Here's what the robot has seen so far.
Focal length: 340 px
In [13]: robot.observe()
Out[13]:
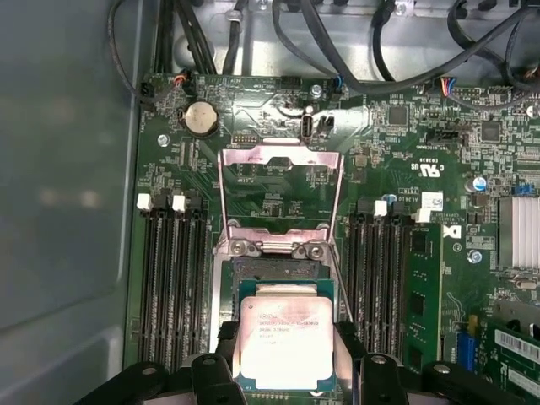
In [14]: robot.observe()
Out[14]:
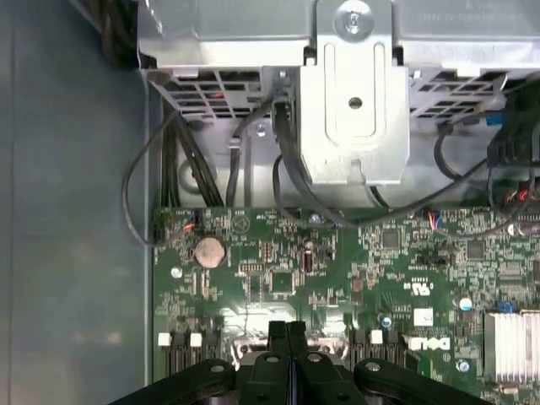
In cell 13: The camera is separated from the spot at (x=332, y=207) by 20 cm.
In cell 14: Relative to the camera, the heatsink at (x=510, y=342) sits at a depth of 22 cm.
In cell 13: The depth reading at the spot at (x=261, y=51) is 23 cm.
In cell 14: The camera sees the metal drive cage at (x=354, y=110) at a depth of 15 cm.
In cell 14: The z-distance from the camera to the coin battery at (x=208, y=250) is 22 cm.
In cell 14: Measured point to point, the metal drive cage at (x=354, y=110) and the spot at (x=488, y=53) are 7 cm apart.
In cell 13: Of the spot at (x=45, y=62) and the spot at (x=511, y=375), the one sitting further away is the spot at (x=511, y=375).
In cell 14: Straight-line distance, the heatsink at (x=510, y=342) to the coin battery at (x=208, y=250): 21 cm.
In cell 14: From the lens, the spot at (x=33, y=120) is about 11 cm away.
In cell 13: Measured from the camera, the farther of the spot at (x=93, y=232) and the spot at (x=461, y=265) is the spot at (x=461, y=265).
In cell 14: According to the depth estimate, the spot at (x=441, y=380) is 23 cm from the camera.
